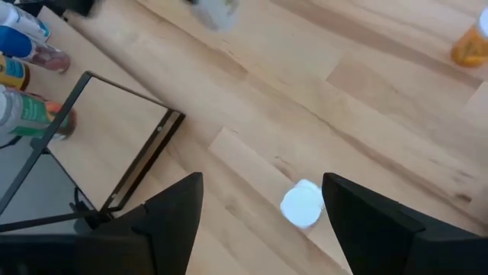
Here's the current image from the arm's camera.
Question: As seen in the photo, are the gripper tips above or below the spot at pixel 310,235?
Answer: The gripper tips appear above the spot at pixel 310,235 in the photo.

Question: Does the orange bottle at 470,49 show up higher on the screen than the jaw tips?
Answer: Yes.

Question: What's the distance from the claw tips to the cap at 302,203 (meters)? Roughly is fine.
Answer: It measures 0.16 m.

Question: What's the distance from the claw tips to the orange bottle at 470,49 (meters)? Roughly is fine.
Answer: It measures 0.32 m.

